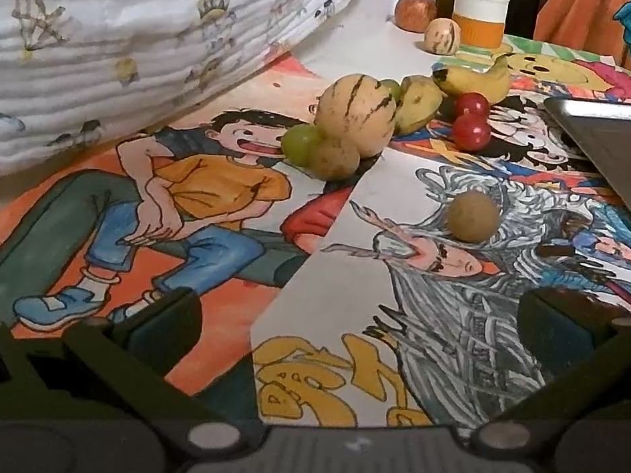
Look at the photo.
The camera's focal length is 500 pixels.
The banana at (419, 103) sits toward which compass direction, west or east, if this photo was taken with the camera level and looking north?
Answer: East
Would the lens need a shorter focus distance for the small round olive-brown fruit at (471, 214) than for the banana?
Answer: Yes
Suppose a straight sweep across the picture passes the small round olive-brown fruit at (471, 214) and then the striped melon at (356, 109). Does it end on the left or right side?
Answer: Left
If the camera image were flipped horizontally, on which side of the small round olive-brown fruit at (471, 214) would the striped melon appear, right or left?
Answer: Right
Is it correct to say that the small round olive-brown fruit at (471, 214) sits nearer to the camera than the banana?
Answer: Yes
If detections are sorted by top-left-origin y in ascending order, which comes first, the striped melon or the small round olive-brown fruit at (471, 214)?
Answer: The striped melon
